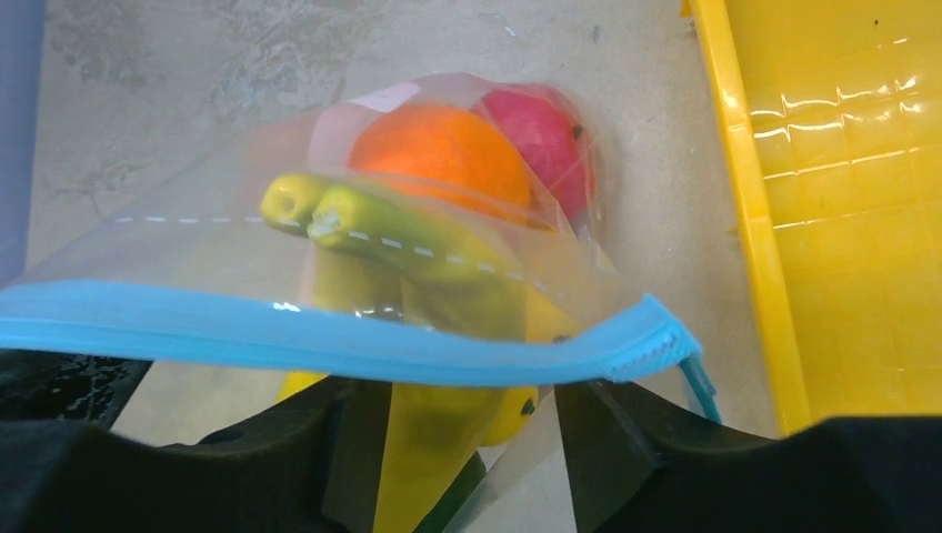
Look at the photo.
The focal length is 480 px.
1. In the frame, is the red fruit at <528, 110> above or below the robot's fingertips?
above
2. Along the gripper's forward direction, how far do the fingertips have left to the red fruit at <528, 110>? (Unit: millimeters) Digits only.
119
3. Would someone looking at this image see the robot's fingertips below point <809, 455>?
no
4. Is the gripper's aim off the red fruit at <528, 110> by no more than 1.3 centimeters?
no
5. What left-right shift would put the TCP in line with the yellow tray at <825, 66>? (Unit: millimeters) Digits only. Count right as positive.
+186
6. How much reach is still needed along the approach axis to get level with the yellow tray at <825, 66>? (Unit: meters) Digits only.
0.171
